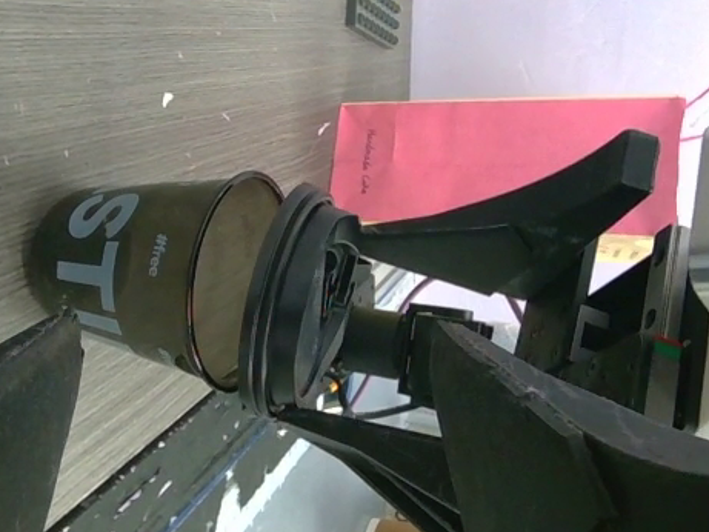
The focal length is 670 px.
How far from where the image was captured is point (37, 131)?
10.37 inches

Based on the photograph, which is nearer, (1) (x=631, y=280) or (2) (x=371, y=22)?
(1) (x=631, y=280)

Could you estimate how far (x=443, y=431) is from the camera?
0.459 ft

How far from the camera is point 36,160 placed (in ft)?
0.867

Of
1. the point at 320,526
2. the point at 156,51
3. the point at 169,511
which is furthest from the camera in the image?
the point at 320,526

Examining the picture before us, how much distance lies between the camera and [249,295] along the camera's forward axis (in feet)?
0.718

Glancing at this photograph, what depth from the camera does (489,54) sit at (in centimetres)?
81.5

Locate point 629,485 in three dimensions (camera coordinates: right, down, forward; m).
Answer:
(0.028, 0.022, 0.073)

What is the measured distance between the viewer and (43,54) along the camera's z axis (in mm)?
262

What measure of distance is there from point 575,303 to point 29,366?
181mm

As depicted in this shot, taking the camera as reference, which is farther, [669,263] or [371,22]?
[371,22]

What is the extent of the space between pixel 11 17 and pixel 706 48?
725 millimetres

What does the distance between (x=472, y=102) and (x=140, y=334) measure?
40.3 cm

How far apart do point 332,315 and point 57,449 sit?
5.83 inches

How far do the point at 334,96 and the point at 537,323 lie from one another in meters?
0.373

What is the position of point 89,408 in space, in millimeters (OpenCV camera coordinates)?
(-131, 71, 317)

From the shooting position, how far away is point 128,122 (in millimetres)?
320

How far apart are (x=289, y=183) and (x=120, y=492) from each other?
0.851ft

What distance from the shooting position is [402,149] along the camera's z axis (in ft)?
1.902

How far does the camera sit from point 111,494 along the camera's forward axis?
0.342 metres

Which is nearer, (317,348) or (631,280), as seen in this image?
(631,280)

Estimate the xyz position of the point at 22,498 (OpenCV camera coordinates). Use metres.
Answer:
(-0.056, 0.039, 0.106)

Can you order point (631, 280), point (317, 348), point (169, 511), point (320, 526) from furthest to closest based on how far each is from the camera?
1. point (320, 526)
2. point (169, 511)
3. point (317, 348)
4. point (631, 280)
